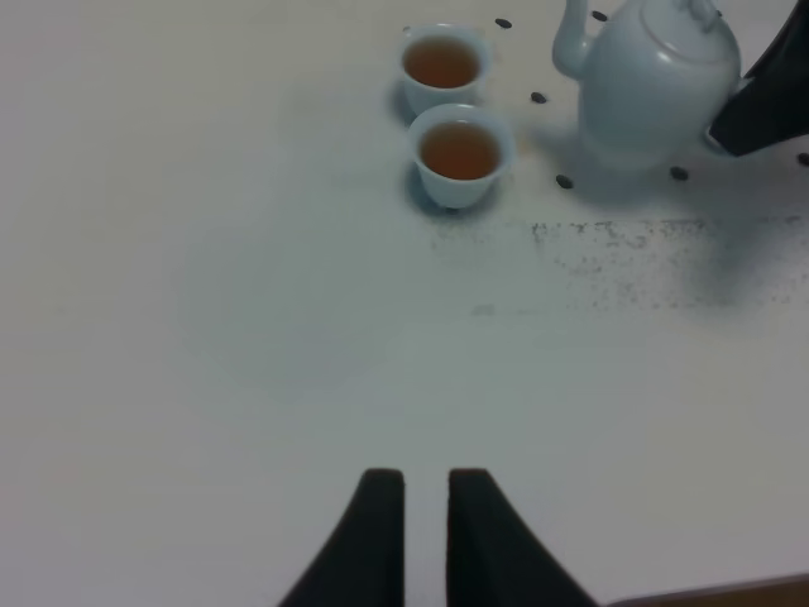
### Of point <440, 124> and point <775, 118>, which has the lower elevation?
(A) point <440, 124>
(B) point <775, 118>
A

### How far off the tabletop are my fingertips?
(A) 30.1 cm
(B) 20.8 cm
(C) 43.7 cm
B

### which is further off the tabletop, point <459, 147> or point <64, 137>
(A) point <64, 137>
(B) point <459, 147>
B

